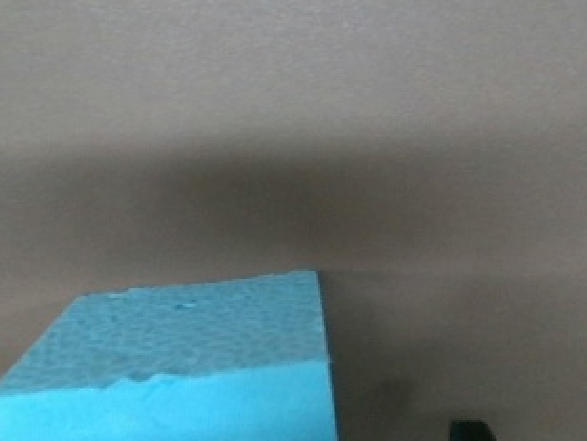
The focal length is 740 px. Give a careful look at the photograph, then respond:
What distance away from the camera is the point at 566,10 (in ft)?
0.559

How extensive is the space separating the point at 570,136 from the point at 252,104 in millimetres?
76

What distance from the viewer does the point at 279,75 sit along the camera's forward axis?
172mm

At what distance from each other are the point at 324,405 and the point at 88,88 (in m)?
0.093

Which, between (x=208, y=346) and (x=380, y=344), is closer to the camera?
(x=208, y=346)

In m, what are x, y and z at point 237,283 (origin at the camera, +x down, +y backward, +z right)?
(0.015, -0.179, -0.014)

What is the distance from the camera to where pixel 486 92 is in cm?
17.4

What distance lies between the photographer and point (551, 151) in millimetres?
177

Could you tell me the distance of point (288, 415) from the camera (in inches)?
5.00

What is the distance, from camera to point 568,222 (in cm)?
18.1

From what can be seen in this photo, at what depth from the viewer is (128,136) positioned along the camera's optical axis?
0.173 metres

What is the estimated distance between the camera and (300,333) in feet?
0.459

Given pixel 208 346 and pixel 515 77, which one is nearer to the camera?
pixel 208 346

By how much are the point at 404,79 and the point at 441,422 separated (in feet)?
0.283

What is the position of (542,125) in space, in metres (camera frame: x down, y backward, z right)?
(-0.023, -0.176, 0.059)

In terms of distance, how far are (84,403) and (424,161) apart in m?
0.095

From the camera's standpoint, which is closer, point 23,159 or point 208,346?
point 208,346

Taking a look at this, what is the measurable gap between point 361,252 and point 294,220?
0.018 m

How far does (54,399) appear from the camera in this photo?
125 millimetres

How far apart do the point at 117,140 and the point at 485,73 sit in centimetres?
8.8

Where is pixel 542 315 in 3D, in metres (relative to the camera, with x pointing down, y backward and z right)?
(0.023, -0.185, 0.061)
